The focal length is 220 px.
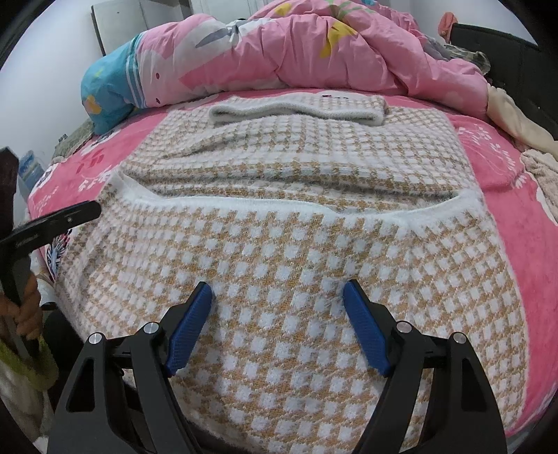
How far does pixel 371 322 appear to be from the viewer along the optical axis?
0.07 meters

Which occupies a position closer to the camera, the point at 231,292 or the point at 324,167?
the point at 231,292

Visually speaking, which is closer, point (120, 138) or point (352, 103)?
point (352, 103)

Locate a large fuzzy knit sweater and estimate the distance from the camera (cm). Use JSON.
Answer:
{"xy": [279, 244], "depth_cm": 11.9}

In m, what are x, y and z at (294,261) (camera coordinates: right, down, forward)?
(0.010, 0.016, 0.113)

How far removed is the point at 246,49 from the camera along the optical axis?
0.34 m

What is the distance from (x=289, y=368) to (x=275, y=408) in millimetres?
22

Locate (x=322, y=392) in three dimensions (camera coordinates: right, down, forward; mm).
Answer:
(22, 78, 81)

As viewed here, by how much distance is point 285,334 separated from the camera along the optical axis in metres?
0.10

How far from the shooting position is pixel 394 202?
0.444 feet

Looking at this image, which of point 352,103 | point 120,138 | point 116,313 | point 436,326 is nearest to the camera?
point 436,326

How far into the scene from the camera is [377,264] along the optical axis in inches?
4.36

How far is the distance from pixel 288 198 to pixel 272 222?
0.087ft

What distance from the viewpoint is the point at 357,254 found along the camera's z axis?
113mm

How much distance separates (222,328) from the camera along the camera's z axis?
0.332 feet

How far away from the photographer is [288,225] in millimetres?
124

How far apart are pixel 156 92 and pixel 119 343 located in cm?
67.3

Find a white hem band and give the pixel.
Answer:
(244,204)

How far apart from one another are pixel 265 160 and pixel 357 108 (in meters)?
0.15

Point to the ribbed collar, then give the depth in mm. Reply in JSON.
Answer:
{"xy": [296, 108], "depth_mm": 217}
